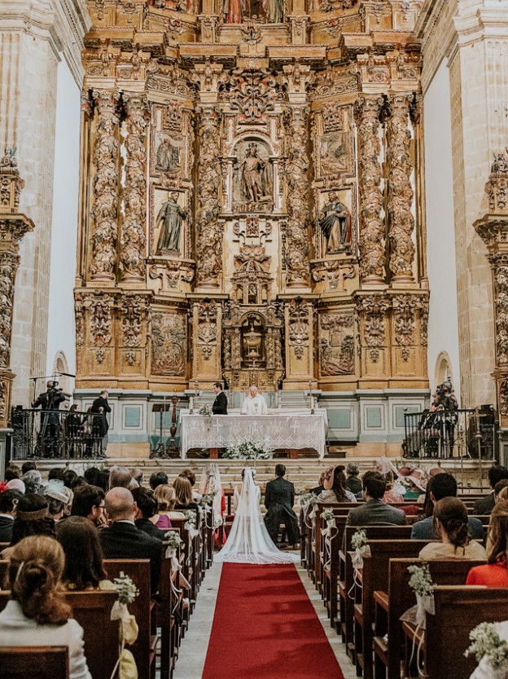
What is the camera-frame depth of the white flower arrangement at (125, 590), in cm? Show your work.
Opposite edges: (116, 577), (131, 603)
True span across the view ~ 14.8 cm
Apparent span = sqrt((131 - 116)**2 + (603 - 577)**2) = 30 px
Focal length ~ 960 px
Distance = focal length * true span / apparent span = 960 * 14.8 / 30 = 473.6 cm
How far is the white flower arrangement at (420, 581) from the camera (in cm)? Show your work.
Opposite edges: (422, 562), (422, 597)
True span across the view ~ 17.9 cm
Apparent span = 597 - 562 = 35 px
Distance = focal length * true span / apparent span = 960 * 17.9 / 35 = 491.0 cm
